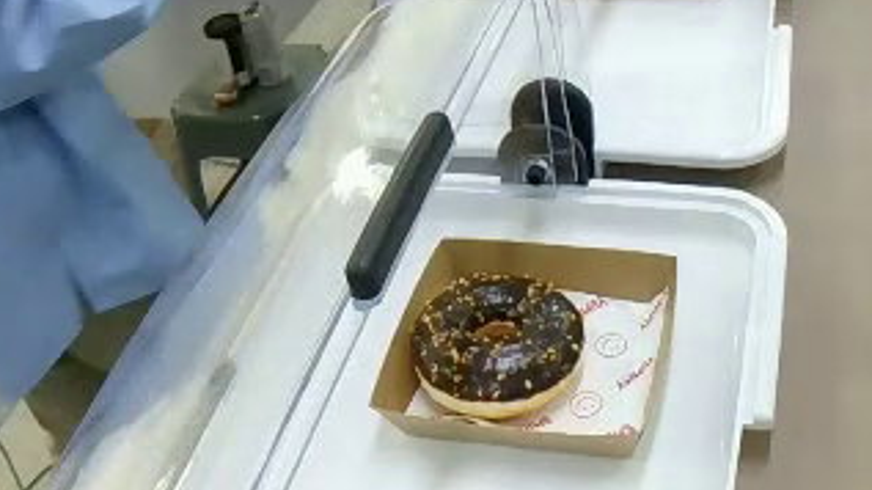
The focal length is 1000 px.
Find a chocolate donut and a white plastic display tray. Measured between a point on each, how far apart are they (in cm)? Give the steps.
Chocolate donut: at (499, 334), depth ≈ 54.6 cm
White plastic display tray: at (683, 72), depth ≈ 77.4 cm
Difference in the image plane ≈ 24.0 cm
Depth difference = 77.4 − 54.6 = 22.8 cm
Straight-line distance = √(difference in the image plane² + depth difference²) = √(24.0² + 22.8²) = 33.1 cm
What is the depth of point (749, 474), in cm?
52.0
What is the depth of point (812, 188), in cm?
70.7
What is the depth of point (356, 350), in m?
0.562
